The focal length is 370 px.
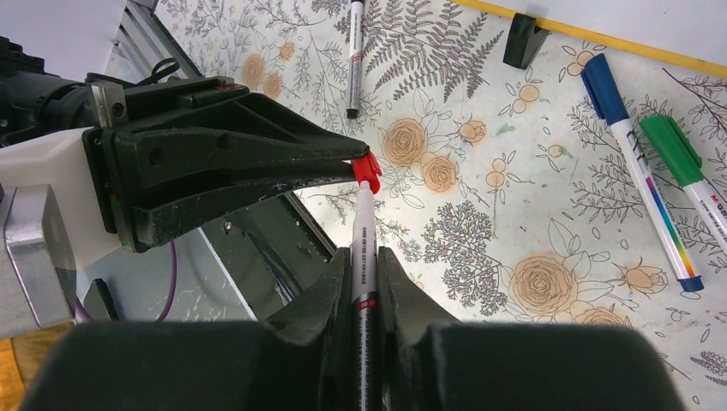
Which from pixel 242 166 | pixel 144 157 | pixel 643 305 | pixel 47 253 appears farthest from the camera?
pixel 643 305

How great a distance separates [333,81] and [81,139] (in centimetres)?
23.1

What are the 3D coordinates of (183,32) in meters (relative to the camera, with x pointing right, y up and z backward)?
(-0.247, 0.239, -0.494)

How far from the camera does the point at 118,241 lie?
6.79 inches

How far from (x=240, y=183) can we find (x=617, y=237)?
0.717ft

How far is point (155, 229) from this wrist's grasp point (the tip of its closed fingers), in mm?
95

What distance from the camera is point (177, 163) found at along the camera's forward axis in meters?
0.162

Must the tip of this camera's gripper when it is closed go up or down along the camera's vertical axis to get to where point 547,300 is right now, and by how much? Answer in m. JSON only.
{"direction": "down", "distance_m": 0.041}

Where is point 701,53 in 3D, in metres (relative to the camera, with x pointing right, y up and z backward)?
(0.162, 0.076, -0.178)

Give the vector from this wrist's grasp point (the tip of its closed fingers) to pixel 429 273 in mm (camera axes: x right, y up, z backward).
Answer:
(49, -32, -141)

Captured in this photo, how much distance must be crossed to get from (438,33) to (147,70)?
1.548 feet

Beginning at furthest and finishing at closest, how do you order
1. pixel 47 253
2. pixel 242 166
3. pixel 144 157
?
pixel 242 166 > pixel 144 157 > pixel 47 253

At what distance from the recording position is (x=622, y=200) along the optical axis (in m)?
0.218

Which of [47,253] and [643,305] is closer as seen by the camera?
[47,253]

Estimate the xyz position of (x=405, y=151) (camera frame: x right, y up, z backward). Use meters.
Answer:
(0.031, 0.047, -0.301)

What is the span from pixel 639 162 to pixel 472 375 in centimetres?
22.8

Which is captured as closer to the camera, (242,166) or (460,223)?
(242,166)

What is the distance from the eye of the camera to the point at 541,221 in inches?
9.58

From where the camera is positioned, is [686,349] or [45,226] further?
[686,349]

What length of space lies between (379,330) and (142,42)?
2.101 ft

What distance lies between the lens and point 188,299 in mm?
484

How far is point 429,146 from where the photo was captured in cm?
29.0

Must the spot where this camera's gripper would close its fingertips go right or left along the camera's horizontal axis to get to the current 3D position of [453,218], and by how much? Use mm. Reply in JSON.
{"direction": "right", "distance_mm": 65}

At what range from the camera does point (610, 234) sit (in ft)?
0.727

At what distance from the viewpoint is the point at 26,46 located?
1.807 feet

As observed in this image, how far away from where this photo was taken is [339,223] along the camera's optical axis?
0.340 m

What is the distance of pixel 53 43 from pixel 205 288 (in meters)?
0.468
